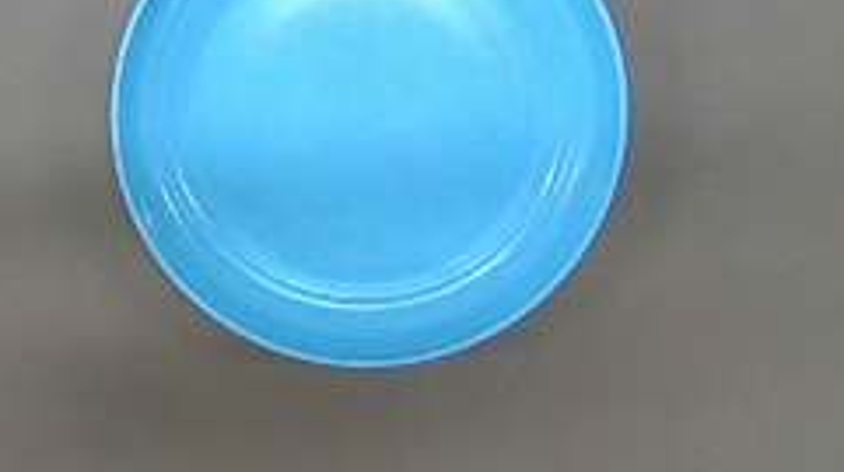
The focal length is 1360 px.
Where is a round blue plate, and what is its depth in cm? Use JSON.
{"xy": [369, 113], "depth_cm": 53.7}
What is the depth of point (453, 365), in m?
0.563
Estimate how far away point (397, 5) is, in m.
0.529
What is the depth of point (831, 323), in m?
0.552
